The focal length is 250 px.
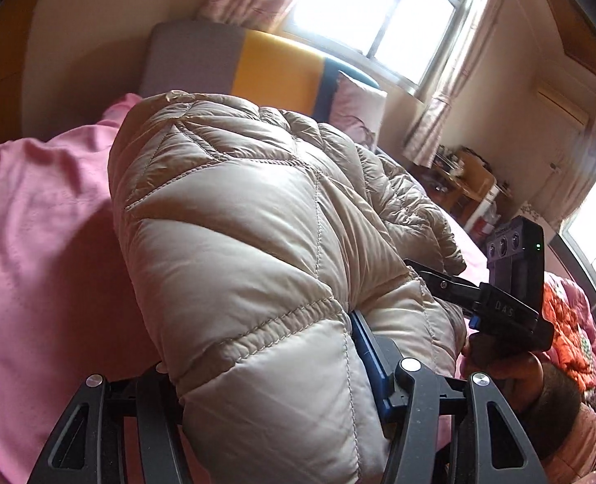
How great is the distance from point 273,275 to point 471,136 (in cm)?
258.8

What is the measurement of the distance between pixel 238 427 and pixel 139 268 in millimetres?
65

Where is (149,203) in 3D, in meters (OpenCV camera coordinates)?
(-0.058, -0.016, 0.087)

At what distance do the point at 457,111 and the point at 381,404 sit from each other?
229.4cm

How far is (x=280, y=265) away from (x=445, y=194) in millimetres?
2027

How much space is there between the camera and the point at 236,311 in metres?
0.068

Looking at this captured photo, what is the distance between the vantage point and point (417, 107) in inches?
60.10

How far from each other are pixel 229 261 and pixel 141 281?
3.6 cm

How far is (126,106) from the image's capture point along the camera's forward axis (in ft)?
1.991

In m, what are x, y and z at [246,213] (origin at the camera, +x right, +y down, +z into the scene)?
(-0.018, -0.010, 0.088)

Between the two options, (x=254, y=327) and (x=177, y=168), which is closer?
(x=254, y=327)

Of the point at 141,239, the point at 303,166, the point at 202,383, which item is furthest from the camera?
the point at 303,166

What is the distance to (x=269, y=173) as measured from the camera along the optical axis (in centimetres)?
10.8

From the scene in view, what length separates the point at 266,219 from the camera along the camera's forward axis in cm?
9.1

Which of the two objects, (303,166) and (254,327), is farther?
(303,166)

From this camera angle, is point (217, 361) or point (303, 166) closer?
point (217, 361)

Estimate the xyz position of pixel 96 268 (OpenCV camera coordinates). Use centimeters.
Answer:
(-19.3, 2.3, 18.7)

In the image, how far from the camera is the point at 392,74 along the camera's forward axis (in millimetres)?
1347

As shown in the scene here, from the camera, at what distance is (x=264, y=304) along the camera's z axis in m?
0.072

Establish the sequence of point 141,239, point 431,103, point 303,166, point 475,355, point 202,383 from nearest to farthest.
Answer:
point 202,383
point 141,239
point 303,166
point 475,355
point 431,103

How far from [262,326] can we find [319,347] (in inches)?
0.78

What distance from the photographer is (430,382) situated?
63mm

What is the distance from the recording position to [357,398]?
70 millimetres
